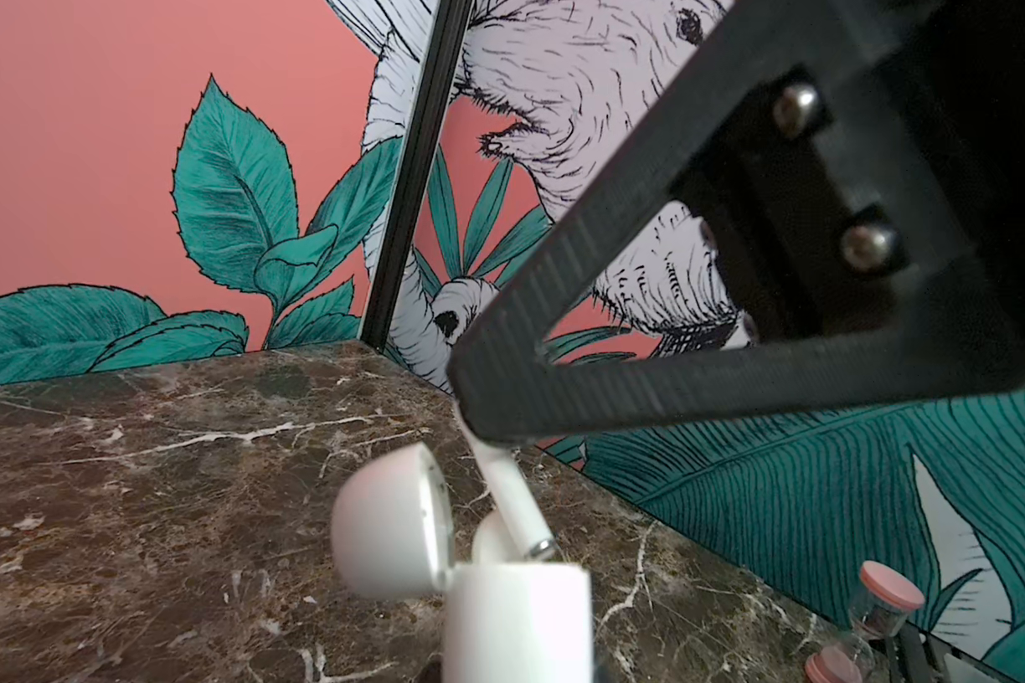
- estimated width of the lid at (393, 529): 1.7 cm
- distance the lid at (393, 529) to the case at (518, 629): 2.1 cm
